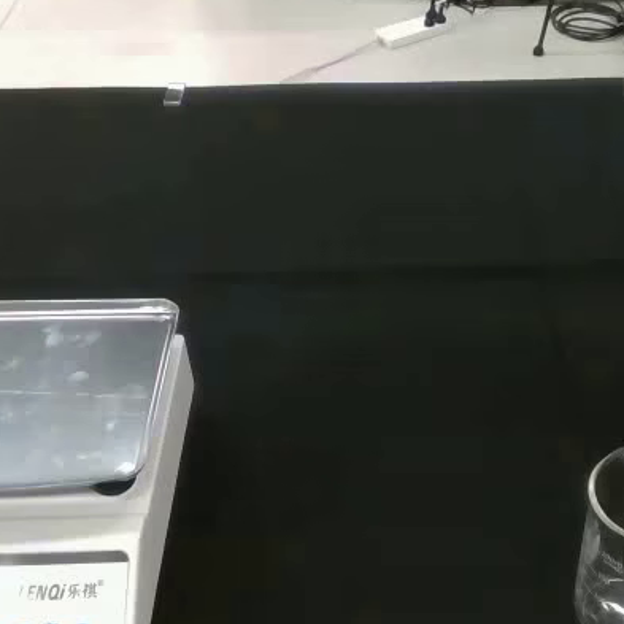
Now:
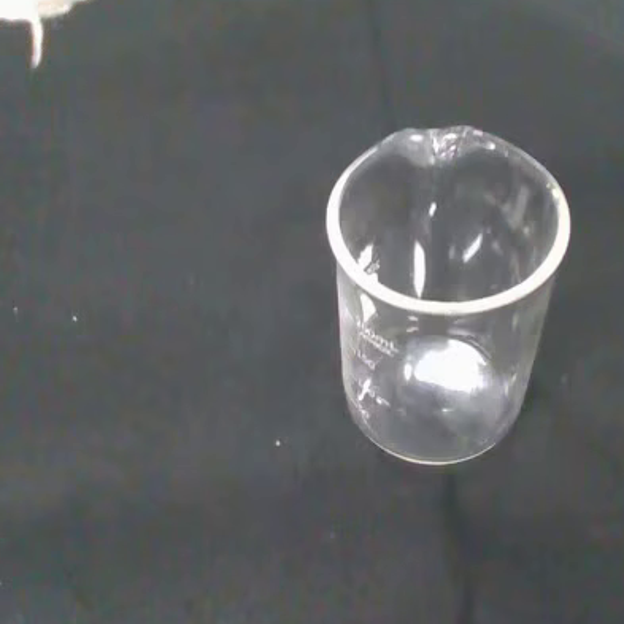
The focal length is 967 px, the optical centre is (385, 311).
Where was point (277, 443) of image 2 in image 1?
out of view
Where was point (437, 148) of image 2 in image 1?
out of view
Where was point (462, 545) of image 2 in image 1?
out of view
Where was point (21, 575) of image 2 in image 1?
out of view
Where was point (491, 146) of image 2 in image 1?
out of view
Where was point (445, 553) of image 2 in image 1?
out of view
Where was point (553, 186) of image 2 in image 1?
out of view
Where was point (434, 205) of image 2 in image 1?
out of view
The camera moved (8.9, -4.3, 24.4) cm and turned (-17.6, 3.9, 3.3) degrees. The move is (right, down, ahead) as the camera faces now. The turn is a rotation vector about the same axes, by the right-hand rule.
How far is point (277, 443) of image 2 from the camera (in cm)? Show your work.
Same point in image 1: out of view, so can't triangulate
Depth: about 33.9 cm
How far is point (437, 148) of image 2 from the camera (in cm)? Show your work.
Same point in image 1: out of view, so can't triangulate
Depth: about 29.6 cm
